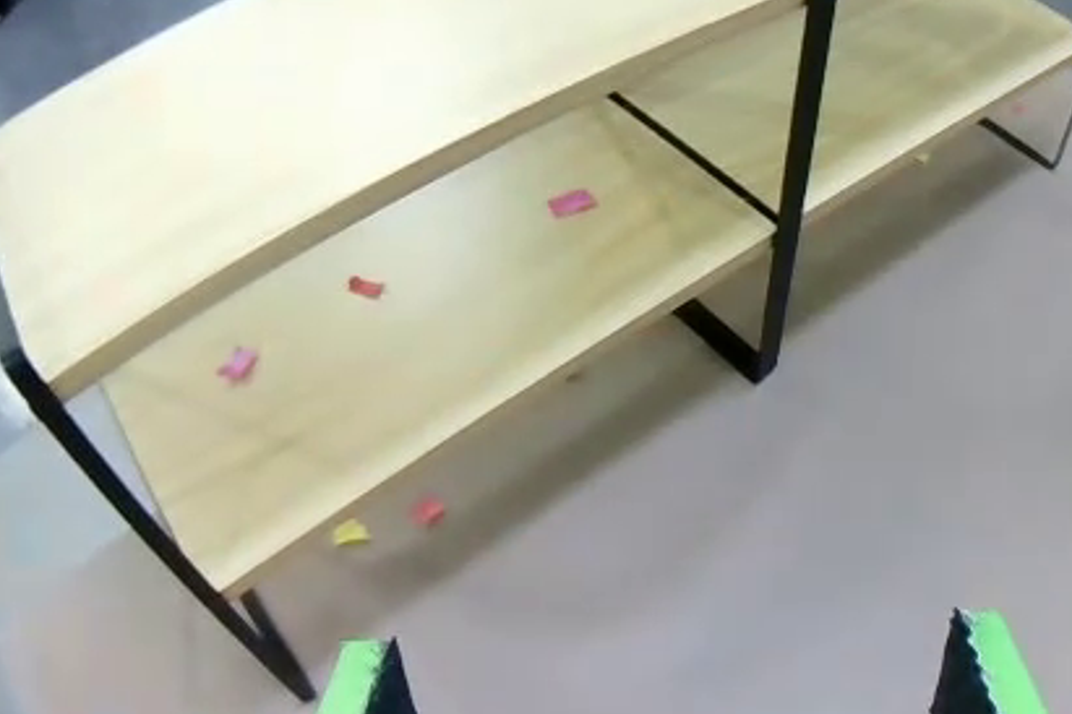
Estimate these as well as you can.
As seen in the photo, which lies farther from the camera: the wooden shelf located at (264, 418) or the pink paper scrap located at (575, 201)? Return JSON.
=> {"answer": "pink paper scrap"}
